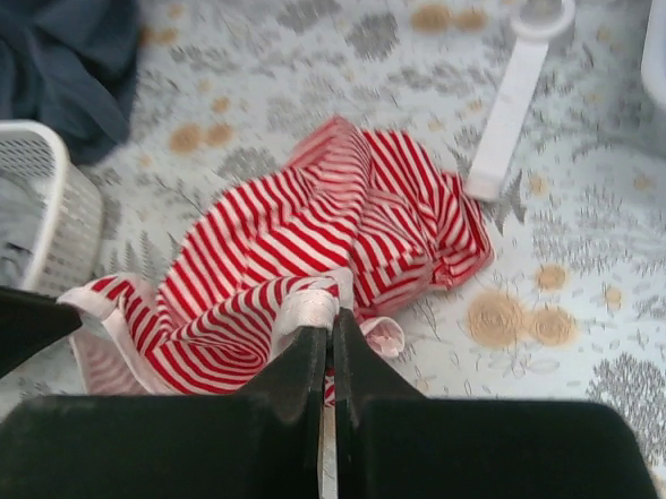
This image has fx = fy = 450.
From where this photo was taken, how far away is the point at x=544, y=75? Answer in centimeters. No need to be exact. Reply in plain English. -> From where the picture was taken, the point at x=544, y=75 is about 41 centimeters away.
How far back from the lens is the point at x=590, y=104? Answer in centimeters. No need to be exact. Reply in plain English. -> The point at x=590, y=104 sits 39 centimeters from the camera.
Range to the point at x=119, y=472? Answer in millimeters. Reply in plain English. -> From the lens, the point at x=119, y=472 is about 31 millimeters away.
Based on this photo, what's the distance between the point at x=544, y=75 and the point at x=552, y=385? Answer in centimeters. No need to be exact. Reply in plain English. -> The distance separating the point at x=544, y=75 and the point at x=552, y=385 is roughly 27 centimeters.
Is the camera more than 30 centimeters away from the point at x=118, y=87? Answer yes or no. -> yes
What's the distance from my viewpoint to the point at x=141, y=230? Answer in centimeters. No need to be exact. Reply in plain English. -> From the lens, the point at x=141, y=230 is about 46 centimeters away.
